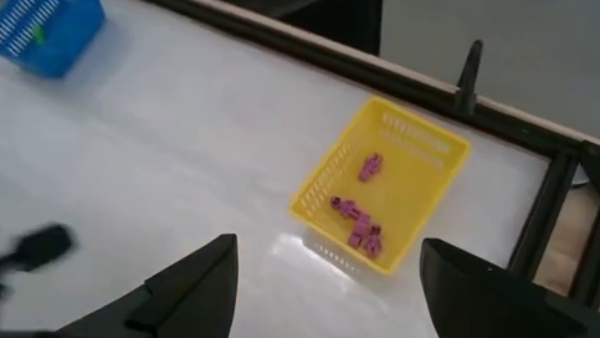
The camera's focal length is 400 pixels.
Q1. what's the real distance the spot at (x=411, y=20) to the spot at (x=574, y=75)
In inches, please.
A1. Roughly 22.7 in.

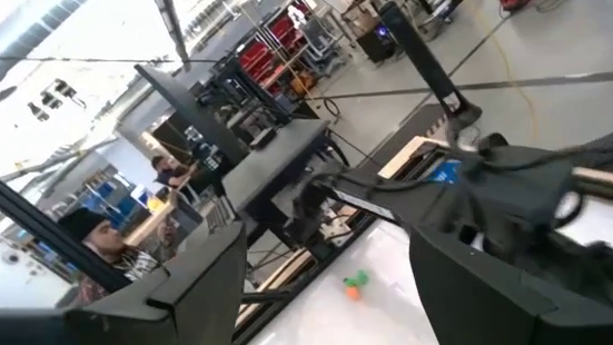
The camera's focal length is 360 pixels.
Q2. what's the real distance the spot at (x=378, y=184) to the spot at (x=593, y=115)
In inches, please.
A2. Roughly 74.7 in.

